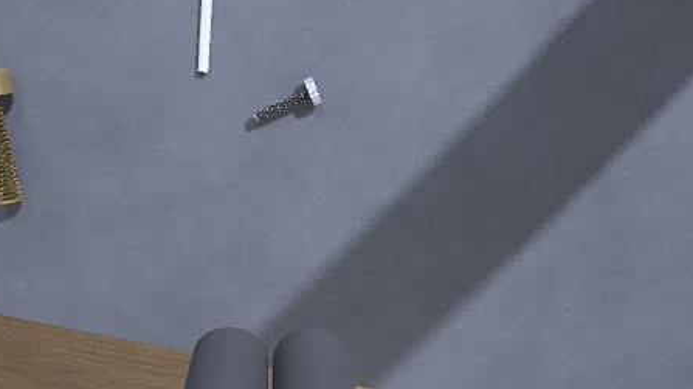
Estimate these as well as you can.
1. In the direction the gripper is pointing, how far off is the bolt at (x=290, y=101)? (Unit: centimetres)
Approx. 27.1 centimetres.
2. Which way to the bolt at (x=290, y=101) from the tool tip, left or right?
Easy: right.
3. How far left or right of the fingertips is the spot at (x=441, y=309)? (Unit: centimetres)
13.5 centimetres right, roughly.
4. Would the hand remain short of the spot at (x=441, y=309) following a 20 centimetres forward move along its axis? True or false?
true
